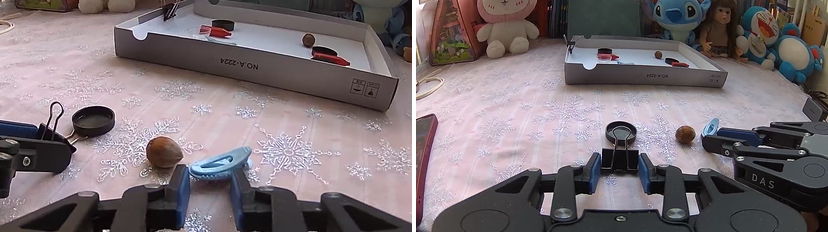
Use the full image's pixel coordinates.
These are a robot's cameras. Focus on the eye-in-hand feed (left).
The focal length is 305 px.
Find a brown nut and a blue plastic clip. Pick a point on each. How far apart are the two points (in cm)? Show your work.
Brown nut: at (165, 152), depth ≈ 18.0 cm
Blue plastic clip: at (221, 164), depth ≈ 16.8 cm
Gap across the image ≈ 3.4 cm
Depth gap = 18.0 - 16.8 = 1.2 cm
Distance = √(gap across the image² + depth gap²) = √(3.4² + 1.2²) = 3.6 cm
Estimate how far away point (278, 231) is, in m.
0.07
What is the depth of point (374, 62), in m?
0.34
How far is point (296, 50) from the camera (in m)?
0.38
